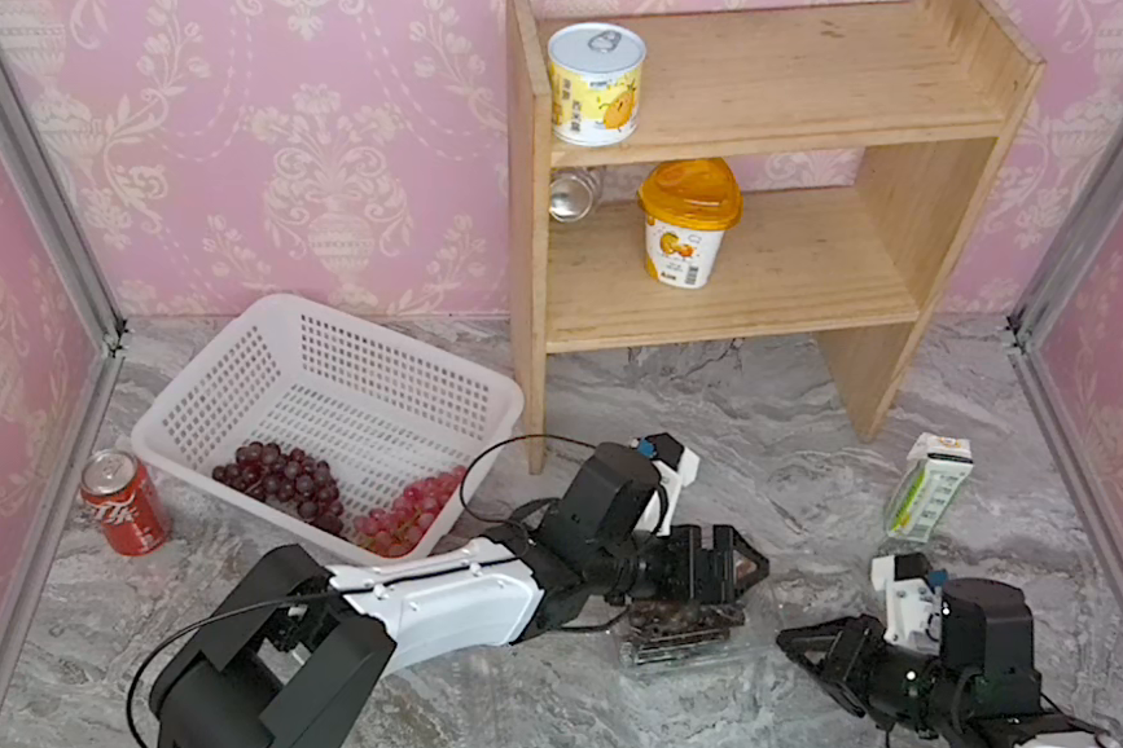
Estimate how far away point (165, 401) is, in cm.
102.3
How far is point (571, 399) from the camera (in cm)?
115.5
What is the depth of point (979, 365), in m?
1.20
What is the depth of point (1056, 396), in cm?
121.8
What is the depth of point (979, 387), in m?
1.17
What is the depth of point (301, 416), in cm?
112.8
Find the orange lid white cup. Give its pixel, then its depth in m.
(688, 206), 0.895 m
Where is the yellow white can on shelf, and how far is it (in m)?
(595, 92), 0.722 m
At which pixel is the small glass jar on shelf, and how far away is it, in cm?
(574, 190), 96.4 cm
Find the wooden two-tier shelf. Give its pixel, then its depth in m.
(805, 176), 1.095 m
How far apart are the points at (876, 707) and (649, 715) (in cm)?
20.9
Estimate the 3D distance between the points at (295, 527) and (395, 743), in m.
0.22
